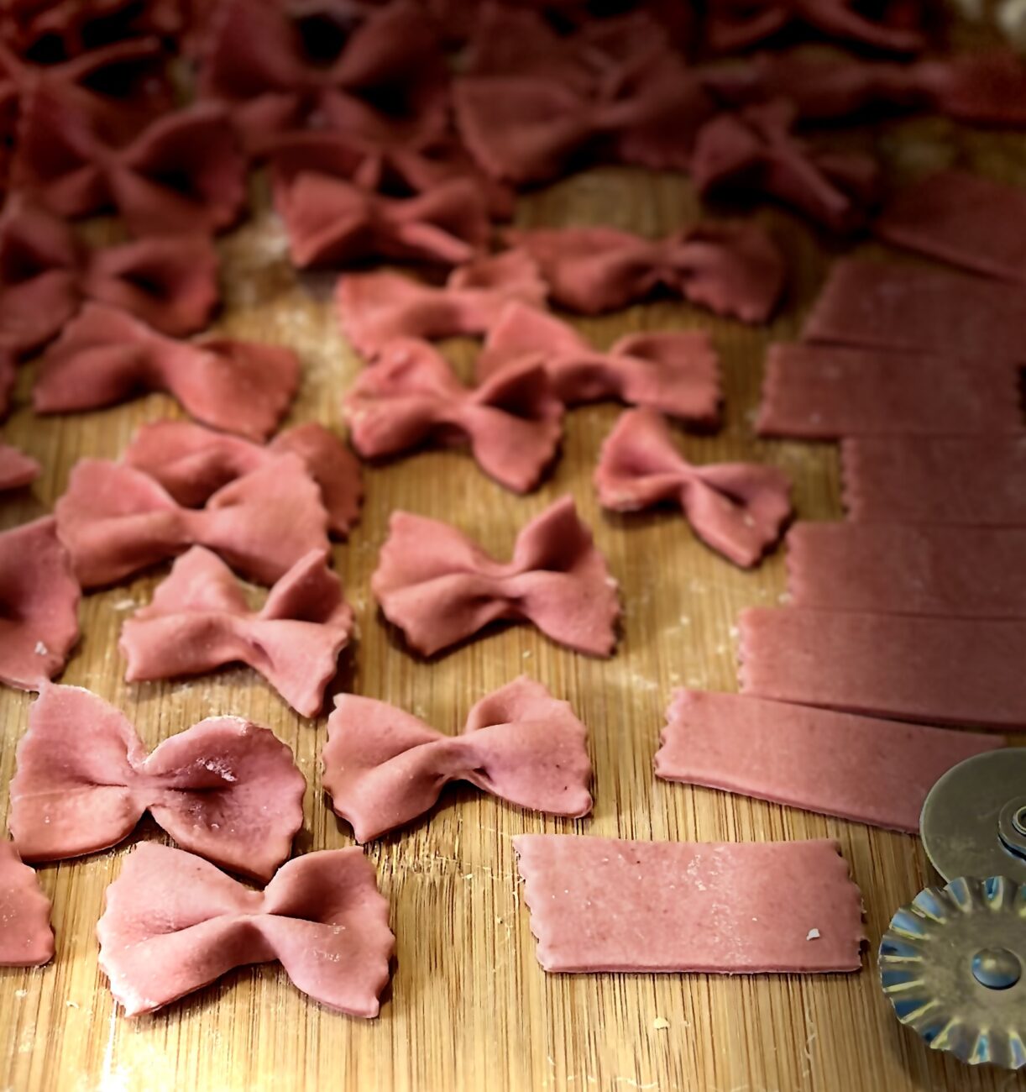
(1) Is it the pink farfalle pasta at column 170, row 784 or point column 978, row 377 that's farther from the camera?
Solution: point column 978, row 377
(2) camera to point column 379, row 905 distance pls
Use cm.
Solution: 32.7
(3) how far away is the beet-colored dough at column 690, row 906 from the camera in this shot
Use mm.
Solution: 327
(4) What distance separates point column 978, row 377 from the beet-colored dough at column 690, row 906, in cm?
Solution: 13.0
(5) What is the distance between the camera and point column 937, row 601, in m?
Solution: 0.364
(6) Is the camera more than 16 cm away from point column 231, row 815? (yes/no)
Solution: Yes
